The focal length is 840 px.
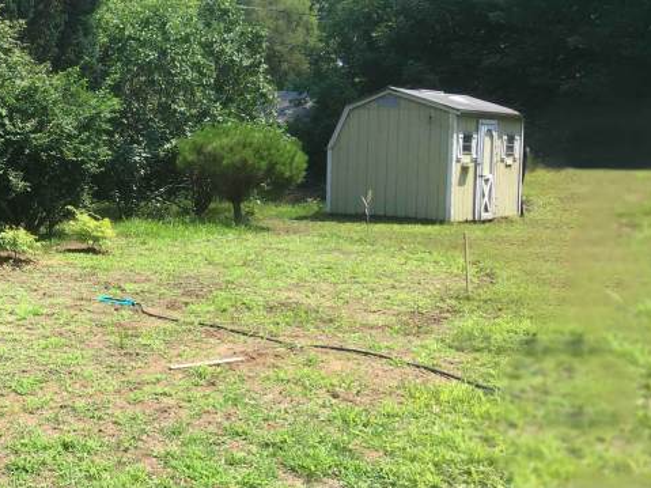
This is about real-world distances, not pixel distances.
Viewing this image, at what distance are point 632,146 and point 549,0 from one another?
1.16 meters

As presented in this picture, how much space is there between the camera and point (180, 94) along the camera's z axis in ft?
54.4

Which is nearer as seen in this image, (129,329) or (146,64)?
(129,329)

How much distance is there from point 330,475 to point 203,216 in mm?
12153

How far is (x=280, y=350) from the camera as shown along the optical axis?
6.25 meters

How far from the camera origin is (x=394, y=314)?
25.5 feet

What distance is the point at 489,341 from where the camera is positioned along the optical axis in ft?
21.7

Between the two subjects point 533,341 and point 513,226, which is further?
point 513,226

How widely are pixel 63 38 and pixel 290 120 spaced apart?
11.4 meters

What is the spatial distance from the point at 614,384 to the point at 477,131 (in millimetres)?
16255

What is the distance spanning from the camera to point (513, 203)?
18624 millimetres

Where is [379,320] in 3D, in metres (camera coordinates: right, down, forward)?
(0.48, 0.68, 7.50)

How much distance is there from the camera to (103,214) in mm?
15464

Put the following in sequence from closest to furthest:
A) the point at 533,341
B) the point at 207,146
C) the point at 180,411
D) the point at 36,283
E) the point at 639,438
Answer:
1. the point at 639,438
2. the point at 533,341
3. the point at 180,411
4. the point at 36,283
5. the point at 207,146

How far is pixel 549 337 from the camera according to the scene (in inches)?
49.2

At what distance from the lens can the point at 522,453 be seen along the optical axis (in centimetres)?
126

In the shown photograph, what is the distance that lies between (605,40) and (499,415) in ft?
3.23

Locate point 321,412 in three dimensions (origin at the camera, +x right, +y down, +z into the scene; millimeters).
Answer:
(-24, 981, 4891)

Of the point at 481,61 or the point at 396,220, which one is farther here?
the point at 481,61

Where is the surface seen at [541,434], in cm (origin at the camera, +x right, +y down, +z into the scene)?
(31, 27, 122)

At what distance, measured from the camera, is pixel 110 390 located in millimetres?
5126

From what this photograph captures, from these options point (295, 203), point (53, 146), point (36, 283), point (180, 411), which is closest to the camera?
point (180, 411)

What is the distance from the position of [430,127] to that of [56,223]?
7682mm
